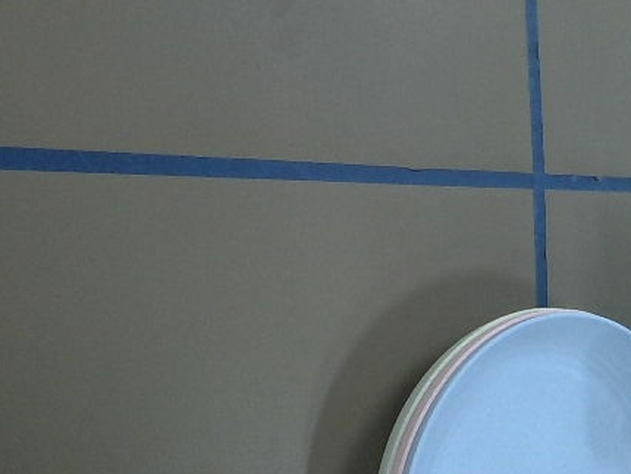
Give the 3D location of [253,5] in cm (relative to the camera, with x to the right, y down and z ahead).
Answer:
(-3.1, -11.7, 34.2)

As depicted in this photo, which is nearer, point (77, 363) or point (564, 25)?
point (77, 363)

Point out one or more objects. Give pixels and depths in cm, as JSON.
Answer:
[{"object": "blue plate", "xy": [555, 468], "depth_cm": 39.9}, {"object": "pink plate", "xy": [401, 449], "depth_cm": 34.5}]

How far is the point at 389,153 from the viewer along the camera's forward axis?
0.376m

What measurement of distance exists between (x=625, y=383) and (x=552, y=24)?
228mm

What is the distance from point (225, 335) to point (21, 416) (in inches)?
3.78

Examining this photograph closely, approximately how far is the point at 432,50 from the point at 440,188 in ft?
0.260

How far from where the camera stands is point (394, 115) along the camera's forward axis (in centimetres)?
37.9

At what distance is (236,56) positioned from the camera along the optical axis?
0.337 metres

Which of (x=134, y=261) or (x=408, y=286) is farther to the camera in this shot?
(x=408, y=286)

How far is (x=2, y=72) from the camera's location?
0.288m

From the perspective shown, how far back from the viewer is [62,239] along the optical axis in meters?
0.296

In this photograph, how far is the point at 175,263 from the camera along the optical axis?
31.8 centimetres

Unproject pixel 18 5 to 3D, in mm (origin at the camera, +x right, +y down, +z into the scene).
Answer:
(-129, -100, 292)

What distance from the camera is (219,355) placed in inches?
12.87

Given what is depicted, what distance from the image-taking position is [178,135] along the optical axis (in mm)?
322

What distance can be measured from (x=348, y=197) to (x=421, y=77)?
8.6 cm

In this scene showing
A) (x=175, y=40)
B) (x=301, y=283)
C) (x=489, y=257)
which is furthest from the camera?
(x=489, y=257)
